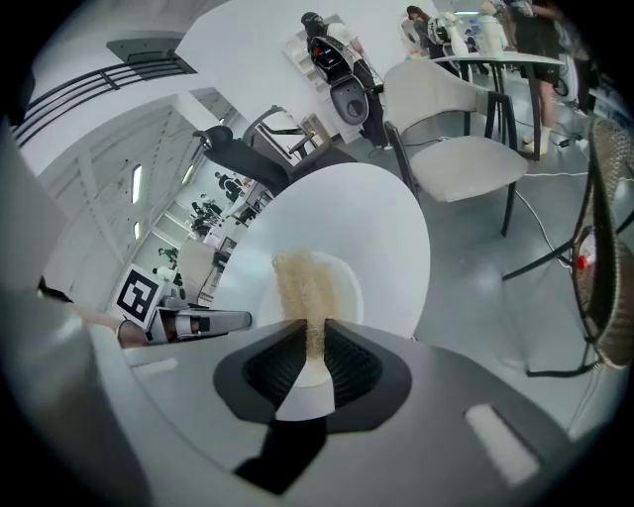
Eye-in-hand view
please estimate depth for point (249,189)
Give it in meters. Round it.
1.86m
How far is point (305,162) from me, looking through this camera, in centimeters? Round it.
63cm
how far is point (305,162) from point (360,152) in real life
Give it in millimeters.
1420mm
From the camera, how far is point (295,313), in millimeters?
112mm
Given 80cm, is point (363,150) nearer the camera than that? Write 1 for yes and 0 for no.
0
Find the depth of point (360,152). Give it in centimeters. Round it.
165cm
